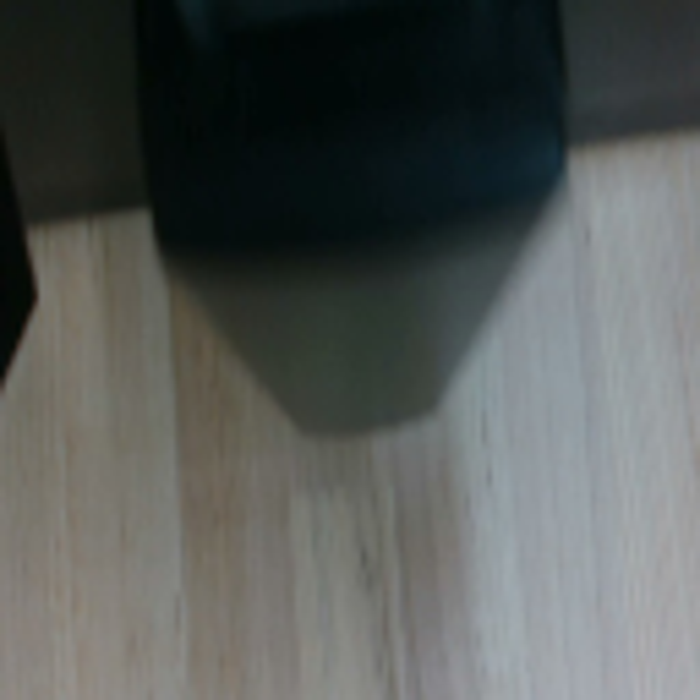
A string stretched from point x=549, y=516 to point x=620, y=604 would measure 2.7 cm.
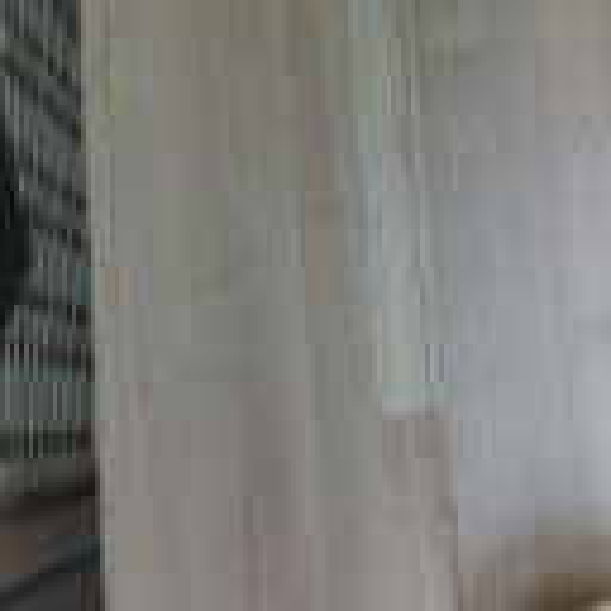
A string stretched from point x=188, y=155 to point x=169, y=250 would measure 3.9 cm.
